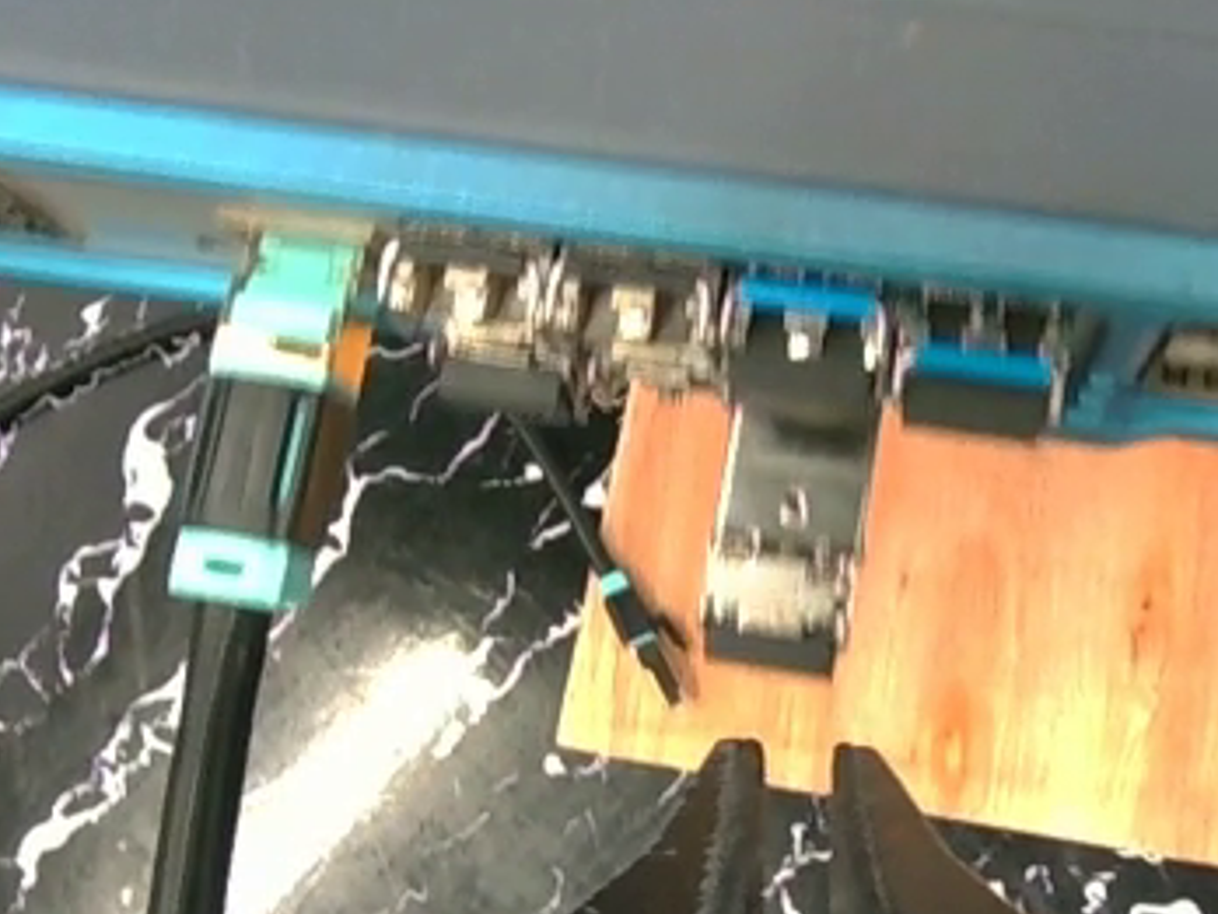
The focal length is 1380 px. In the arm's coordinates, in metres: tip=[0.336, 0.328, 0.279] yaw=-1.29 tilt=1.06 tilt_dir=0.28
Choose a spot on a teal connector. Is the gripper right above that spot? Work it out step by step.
Teal connector: at (218, 565)
Spot straight below the gripper: (814, 831)
Offset right in the image ≈ -0.052 m
Offset up in the image ≈ 0.017 m
Image right, in the arm's axes = (cos(yaw), sin(yaw)) = (cos(-1.29), sin(-1.29)) = (0.277, -0.961)
Image up, in the arm's axes = (-sin(yaw), cos(yaw)) = (0.961, 0.277)
Move = offset right · image right + offset up · image up = -0.052 · (0.277, -0.961) + 0.017 · (0.961, 0.277) = (0.002, 0.055) m
Goal = tip + move = (0.336, 0.328) + (0.002, 0.055) = (0.338, 0.383) m
Distance to move = √(0.002² + 0.055²) = 0.055 m
Lined up (within 0.02 m)? 0.055 ≥ 0.02, so no
